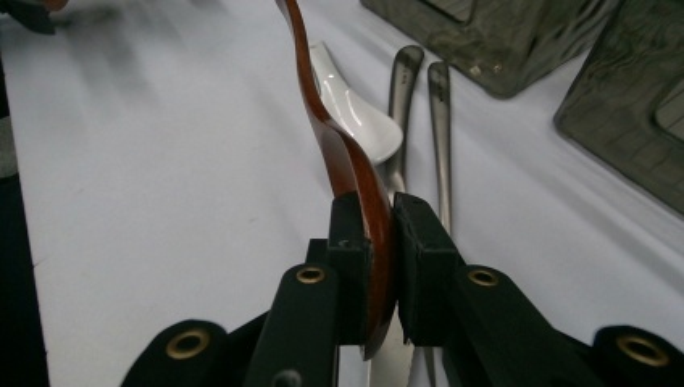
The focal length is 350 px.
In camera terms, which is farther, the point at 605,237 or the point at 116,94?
the point at 116,94

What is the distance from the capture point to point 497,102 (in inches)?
7.93

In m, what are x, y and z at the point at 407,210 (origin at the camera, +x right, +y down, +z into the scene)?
(0.017, 0.004, 0.088)

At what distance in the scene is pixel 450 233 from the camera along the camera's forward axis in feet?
0.529

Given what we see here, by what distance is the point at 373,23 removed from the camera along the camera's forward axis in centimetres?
25.9

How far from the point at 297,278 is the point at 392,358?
90 millimetres

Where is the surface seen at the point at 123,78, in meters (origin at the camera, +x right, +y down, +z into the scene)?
(-0.166, -0.088, 0.264)

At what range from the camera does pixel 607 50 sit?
14.2 cm

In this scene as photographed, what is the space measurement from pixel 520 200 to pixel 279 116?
5.65 inches

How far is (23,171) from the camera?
224 mm

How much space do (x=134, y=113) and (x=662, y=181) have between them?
29.9 centimetres

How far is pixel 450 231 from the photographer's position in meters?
0.161

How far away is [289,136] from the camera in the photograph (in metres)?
0.209

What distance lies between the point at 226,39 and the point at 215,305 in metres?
0.209

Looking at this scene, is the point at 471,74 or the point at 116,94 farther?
the point at 116,94

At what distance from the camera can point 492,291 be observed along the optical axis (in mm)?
63

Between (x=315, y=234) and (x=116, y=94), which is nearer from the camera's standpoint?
(x=315, y=234)
